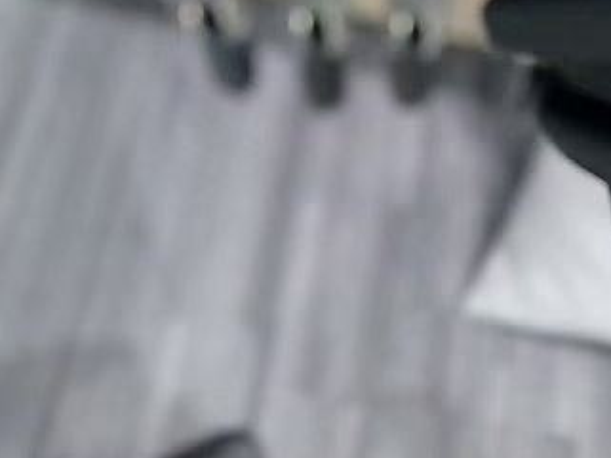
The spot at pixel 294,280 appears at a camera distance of 63 centimeters.
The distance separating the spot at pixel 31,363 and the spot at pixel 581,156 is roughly 62 centimeters.
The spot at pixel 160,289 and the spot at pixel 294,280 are 13 centimeters apart.
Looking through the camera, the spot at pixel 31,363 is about 62 centimeters away.
